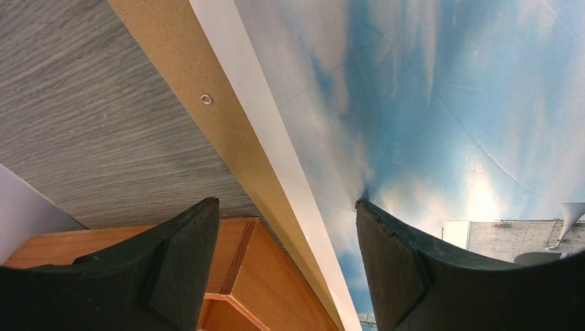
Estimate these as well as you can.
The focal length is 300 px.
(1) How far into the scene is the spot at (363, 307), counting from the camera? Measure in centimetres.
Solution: 23.6 centimetres
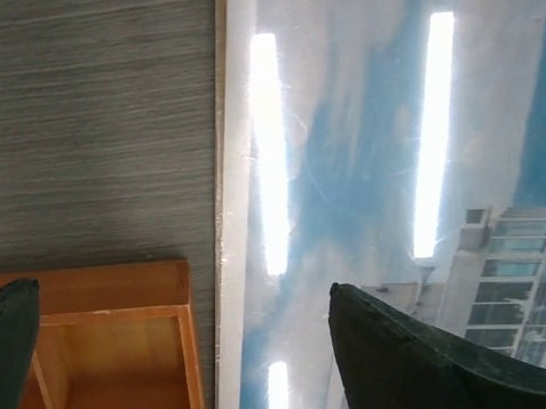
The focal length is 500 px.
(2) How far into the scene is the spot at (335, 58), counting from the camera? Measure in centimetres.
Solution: 26.2 centimetres
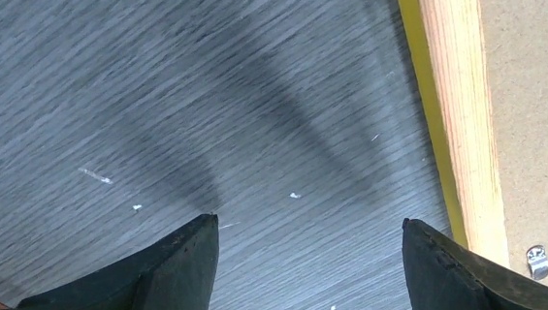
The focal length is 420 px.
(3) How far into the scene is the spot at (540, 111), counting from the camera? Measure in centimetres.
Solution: 12.9 centimetres
